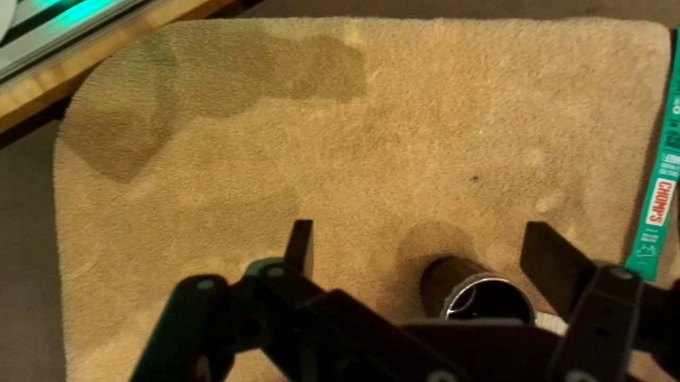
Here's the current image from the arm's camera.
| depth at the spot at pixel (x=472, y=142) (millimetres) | 371 |
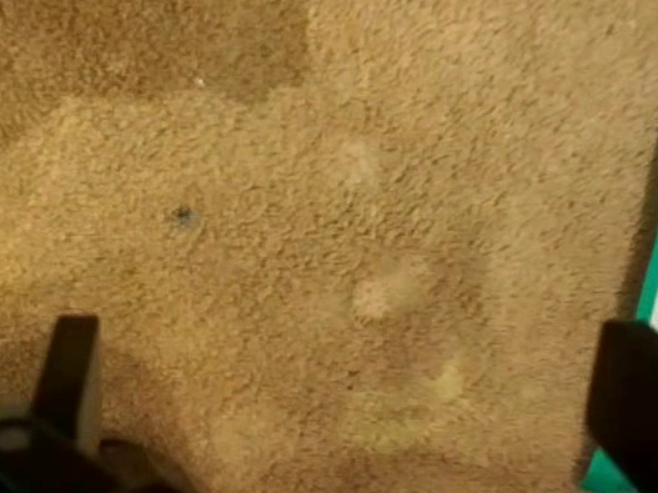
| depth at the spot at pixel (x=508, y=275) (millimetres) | 350 |
